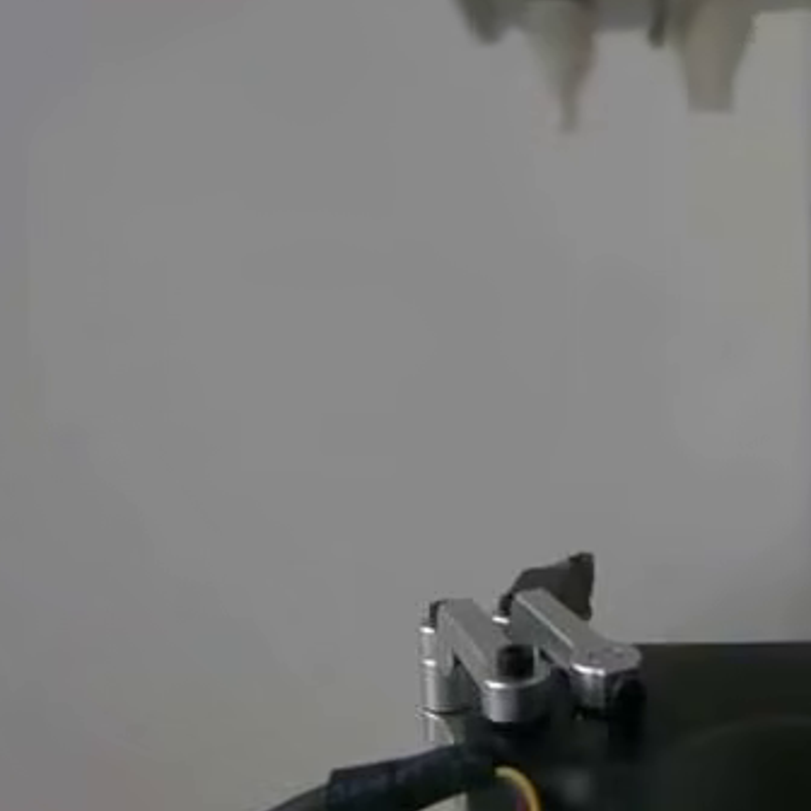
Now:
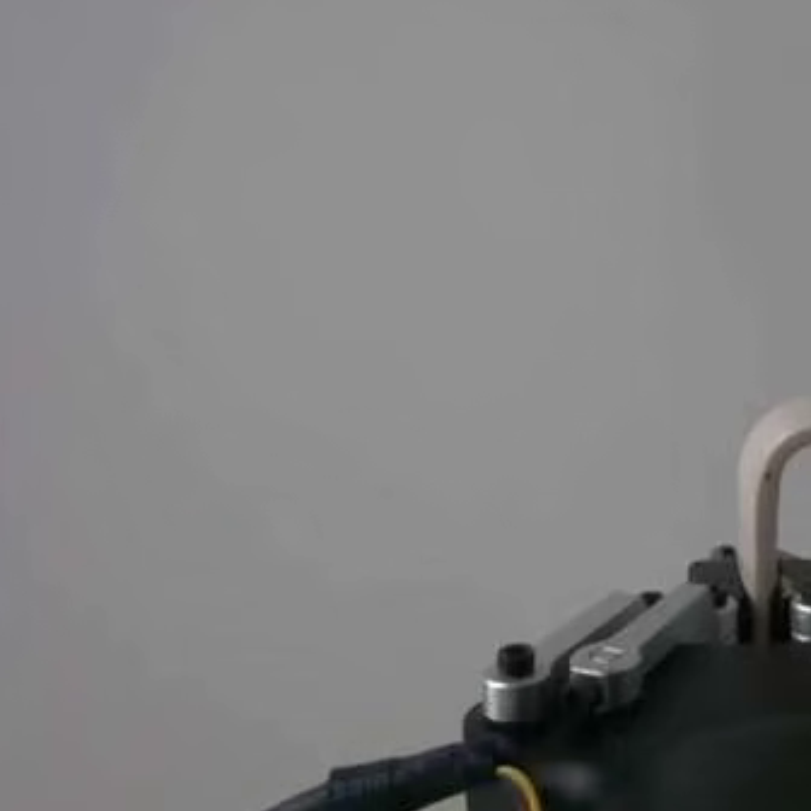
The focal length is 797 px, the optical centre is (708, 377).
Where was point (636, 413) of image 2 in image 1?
[227, 465]
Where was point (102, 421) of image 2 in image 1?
out of view
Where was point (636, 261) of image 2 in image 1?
[221, 320]
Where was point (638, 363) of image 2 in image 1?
[227, 416]
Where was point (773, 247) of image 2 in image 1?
[351, 308]
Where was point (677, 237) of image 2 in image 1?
[260, 298]
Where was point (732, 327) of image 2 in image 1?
[317, 381]
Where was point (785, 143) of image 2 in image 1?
[357, 217]
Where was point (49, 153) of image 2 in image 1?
out of view
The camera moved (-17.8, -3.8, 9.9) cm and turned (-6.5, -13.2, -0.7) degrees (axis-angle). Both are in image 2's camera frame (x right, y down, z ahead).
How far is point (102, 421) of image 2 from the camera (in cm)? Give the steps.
Match in image 1: out of view, so can't triangulate
Estimated depth ≈ 66.9 cm
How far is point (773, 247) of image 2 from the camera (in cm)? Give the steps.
Match in image 1: (351, 308)
Lens distortion: small
Corrected for the turn = (351, 308) rotated by (6.5, 13.2, 0.7) degrees = (552, 220)
Disparity in x = 552 − 773 = -221 px
Pixels from centre = 552 − 708 = -156 px
Depth = (focal length × move right − pixels from centre × move ahead) ÷ disparity = (797 × (-17.8) − (-156) × 9.9) ÷ (-221) = (-14186.6 − (-1544.4)) ÷ (-221) = -12642.2 ÷ (-221) = 57.2 cm
